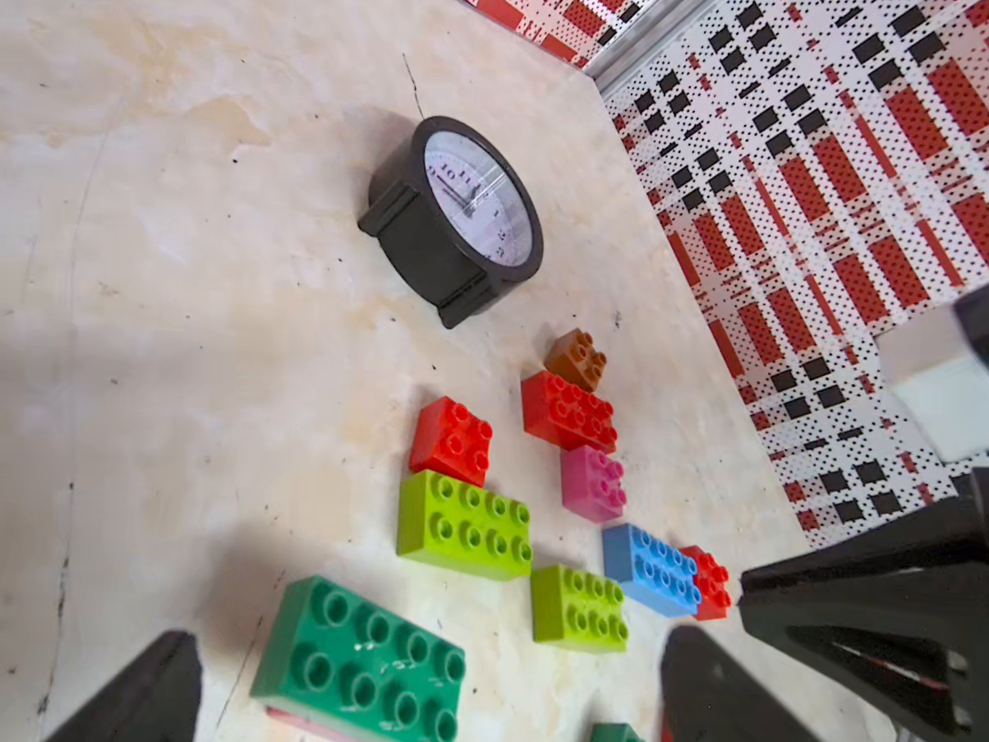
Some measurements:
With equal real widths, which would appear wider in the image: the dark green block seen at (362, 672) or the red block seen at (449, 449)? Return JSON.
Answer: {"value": "the dark green block"}
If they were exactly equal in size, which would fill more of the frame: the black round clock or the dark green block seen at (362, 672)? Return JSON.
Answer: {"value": "the dark green block"}
